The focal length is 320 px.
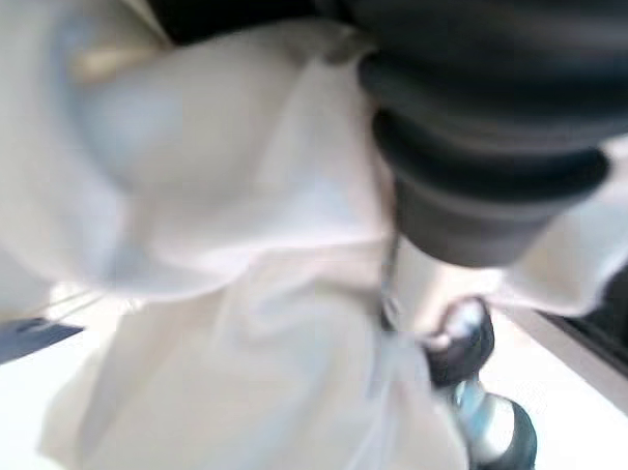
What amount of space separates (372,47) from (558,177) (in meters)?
0.046

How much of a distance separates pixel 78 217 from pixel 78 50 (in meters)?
0.037

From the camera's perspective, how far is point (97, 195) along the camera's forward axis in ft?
0.253

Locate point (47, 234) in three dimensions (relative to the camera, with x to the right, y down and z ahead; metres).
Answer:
(-0.065, 0.000, 0.081)

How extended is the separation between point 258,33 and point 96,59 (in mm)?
37

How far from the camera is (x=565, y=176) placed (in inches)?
2.52

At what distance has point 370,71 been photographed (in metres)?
0.067

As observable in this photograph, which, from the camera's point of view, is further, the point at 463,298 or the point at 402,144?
the point at 463,298

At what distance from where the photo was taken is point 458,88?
0.185 ft

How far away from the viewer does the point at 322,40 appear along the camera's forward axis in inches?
2.88

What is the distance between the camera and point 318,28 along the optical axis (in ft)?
0.243

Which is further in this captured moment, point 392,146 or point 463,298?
point 463,298

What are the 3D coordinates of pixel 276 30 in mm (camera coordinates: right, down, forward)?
(-9, -46, 76)

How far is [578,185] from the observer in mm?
64

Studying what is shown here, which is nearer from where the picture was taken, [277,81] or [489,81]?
[489,81]

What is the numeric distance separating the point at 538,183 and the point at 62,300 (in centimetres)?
15.7

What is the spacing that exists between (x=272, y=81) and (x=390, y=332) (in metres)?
0.086

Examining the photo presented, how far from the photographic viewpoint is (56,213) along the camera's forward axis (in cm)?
7.9

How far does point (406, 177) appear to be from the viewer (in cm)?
7.4

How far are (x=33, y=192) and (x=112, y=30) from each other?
0.042 m

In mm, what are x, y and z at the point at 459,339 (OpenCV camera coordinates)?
(55, 39, 119)
